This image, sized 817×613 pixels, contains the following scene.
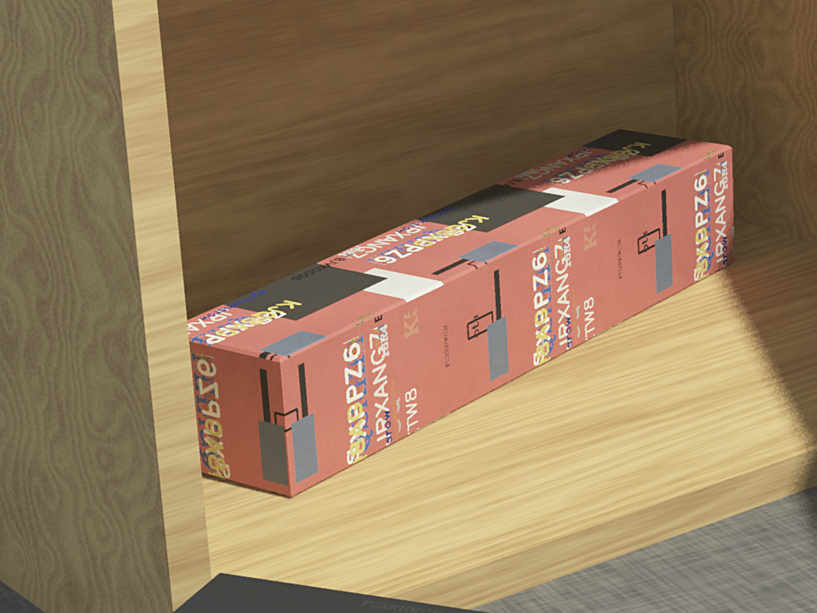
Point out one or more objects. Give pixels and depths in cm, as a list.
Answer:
- box (452, 306): 74.3 cm

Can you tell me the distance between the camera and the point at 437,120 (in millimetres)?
853

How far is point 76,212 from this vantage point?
1.985ft

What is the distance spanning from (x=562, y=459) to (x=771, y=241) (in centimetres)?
18.0

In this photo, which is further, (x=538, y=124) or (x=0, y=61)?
(x=538, y=124)

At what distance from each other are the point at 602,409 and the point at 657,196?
90 mm

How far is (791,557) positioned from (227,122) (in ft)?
0.75

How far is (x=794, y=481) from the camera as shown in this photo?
2.334 ft

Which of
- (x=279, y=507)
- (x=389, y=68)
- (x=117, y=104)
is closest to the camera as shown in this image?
(x=117, y=104)

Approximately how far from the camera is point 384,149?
845 mm

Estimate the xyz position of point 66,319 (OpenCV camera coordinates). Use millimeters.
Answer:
(-76, 3, 622)

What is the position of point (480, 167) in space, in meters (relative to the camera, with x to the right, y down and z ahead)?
(0.022, -0.043, 0.867)

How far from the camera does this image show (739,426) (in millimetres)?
730

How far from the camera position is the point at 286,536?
68.2cm

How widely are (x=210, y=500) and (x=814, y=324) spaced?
0.20m

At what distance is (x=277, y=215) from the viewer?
0.83 meters

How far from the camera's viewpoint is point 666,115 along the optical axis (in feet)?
2.97

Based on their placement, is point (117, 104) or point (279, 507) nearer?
point (117, 104)
